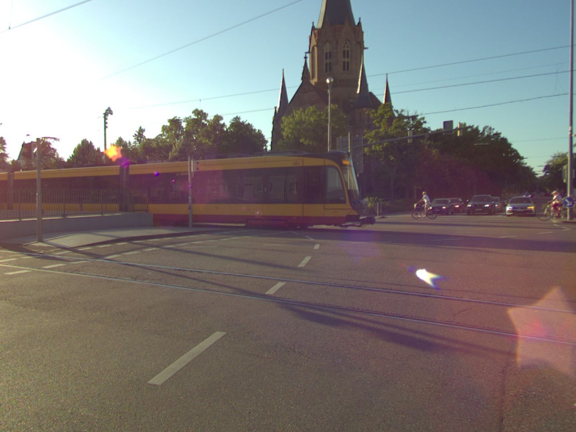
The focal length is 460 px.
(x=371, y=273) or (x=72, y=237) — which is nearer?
(x=371, y=273)

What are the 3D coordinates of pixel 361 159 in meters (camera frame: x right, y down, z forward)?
(3.02, -2.35, 19.73)

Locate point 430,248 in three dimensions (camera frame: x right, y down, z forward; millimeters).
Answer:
(3800, 825, 13051)

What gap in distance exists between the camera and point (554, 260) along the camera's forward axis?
1055 cm

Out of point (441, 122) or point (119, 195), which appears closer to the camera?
point (119, 195)

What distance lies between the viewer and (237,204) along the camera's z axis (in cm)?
2109

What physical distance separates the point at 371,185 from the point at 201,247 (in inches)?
400

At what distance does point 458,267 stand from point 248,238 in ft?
27.5

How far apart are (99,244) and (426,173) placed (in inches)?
2192

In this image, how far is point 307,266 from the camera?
9390 mm

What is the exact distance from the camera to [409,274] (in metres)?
8.64

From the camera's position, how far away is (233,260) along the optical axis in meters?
10.2

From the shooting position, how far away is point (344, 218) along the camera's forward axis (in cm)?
1923

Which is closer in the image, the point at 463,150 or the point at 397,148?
the point at 397,148

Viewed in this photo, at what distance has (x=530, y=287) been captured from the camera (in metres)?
7.45

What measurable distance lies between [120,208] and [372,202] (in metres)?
13.8

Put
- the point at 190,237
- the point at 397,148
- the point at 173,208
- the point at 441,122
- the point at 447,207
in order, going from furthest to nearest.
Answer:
the point at 397,148
the point at 447,207
the point at 441,122
the point at 173,208
the point at 190,237

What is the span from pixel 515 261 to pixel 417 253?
2.08 metres

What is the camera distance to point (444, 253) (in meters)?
11.4

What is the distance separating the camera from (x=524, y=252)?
40.1 feet

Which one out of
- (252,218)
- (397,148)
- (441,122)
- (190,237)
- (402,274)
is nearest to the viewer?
(402,274)

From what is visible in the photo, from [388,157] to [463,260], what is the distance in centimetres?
4817

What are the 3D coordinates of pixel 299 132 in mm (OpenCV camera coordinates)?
(1644, -11786, 66716)
